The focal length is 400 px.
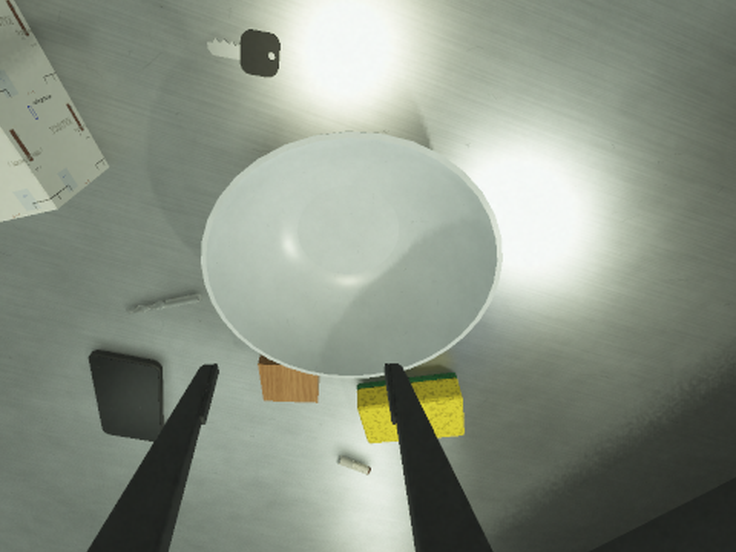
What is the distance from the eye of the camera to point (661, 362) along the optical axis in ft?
1.294

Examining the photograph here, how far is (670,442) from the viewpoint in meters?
0.474

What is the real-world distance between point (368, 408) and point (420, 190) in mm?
213

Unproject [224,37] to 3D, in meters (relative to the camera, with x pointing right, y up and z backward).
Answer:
(-0.081, 0.132, -0.219)

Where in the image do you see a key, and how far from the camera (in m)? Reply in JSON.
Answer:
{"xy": [252, 52], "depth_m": 0.222}

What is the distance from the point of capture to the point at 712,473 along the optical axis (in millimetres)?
515

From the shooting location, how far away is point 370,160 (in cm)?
25.0

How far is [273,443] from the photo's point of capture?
1.506 ft

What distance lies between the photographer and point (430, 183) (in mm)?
251

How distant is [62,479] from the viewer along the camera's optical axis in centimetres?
50.0

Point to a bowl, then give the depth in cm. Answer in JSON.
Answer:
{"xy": [351, 255], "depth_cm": 30.3}

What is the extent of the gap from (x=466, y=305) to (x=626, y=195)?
0.130m

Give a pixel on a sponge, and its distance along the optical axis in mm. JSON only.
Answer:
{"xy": [433, 397], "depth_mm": 371}

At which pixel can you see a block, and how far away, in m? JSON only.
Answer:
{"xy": [287, 384], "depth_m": 0.323}

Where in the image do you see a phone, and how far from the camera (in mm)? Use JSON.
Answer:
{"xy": [128, 394], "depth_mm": 384}

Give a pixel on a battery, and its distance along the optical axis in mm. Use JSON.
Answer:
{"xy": [353, 465], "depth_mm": 475}

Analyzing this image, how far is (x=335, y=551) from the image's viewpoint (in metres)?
0.655

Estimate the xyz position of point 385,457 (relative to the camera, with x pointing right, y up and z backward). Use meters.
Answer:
(0.018, -0.220, -0.482)
